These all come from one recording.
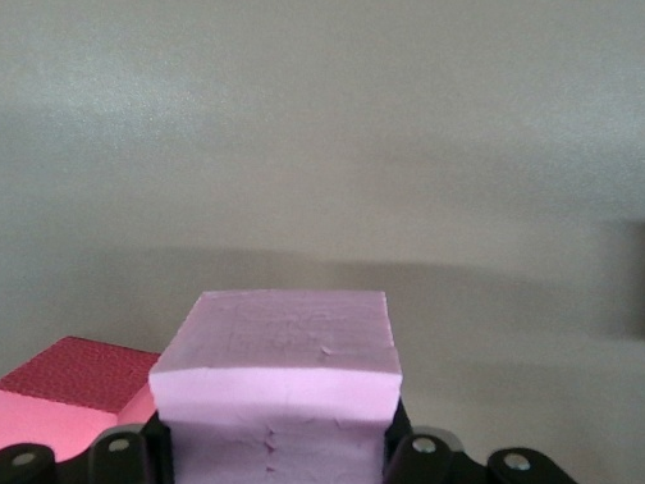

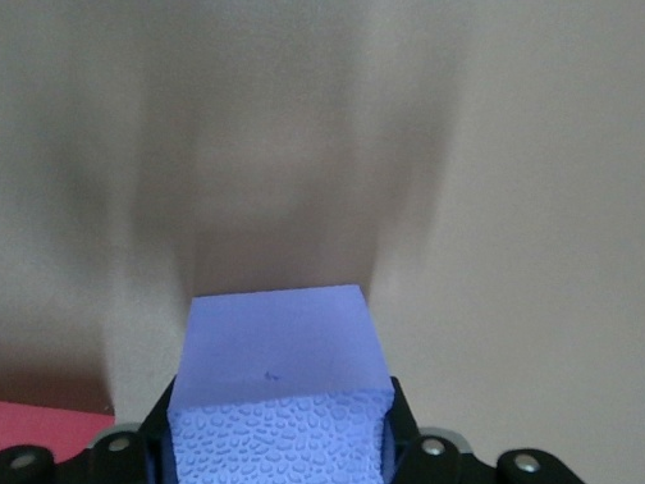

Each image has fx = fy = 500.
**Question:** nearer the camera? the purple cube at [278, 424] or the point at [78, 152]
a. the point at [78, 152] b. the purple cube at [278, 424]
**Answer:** b

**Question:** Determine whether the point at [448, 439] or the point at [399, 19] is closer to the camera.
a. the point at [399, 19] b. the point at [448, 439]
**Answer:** b

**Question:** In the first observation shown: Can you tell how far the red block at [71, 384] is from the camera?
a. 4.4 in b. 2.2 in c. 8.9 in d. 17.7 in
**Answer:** c

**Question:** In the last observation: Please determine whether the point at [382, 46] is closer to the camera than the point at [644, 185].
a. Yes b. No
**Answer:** a

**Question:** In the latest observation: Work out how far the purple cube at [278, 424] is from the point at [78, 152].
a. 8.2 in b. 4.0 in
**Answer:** b

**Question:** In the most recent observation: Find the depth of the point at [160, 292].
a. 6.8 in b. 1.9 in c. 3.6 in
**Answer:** a

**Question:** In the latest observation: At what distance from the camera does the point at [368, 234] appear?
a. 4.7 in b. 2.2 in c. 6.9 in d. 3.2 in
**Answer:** c

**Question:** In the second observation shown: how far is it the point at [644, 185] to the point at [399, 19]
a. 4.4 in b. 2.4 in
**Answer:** a

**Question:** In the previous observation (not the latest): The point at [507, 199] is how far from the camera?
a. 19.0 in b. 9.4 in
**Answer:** b

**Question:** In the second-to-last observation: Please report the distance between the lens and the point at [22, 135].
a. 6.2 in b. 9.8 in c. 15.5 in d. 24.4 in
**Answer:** b

